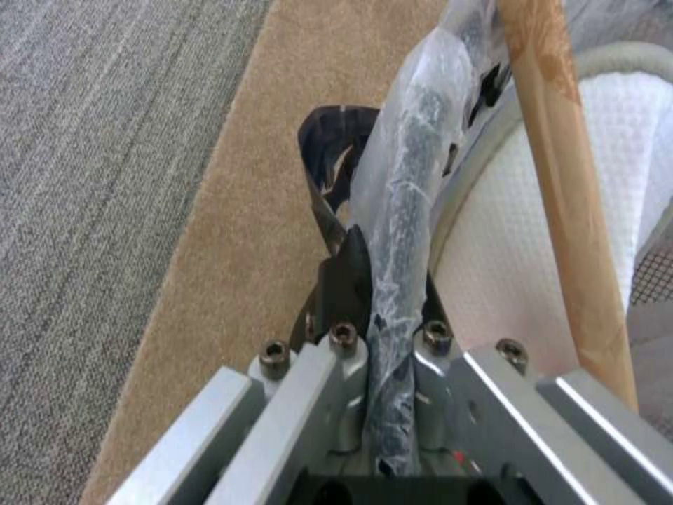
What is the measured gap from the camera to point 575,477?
58 millimetres

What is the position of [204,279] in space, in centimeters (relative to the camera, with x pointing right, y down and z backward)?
(-16.0, 2.3, -41.7)

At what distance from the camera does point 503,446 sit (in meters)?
0.072

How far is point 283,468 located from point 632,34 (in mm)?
184

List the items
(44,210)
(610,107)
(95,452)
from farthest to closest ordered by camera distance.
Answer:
(44,210)
(95,452)
(610,107)

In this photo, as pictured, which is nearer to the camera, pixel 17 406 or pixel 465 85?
pixel 465 85

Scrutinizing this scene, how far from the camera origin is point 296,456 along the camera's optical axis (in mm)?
68

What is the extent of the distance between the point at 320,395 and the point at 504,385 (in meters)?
0.041

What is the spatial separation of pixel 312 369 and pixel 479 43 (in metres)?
0.088

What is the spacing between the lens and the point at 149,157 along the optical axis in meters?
0.459

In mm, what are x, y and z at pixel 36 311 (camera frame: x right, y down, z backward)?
(-335, 48, -380)

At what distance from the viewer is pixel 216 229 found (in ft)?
1.442

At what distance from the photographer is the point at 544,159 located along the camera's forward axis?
10.8 centimetres

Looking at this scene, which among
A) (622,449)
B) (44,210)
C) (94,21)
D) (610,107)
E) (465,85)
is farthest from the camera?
(94,21)

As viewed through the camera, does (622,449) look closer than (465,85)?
Yes

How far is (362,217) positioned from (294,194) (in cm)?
35.6

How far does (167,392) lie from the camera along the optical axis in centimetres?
37.3

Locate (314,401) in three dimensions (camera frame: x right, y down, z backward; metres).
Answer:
(-0.005, 0.024, -0.075)

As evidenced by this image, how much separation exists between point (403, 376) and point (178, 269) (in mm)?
384

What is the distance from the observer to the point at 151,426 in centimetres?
36.1

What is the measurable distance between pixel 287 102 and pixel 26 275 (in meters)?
0.364

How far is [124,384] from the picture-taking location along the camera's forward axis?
1.216 feet

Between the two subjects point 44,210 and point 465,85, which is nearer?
point 465,85
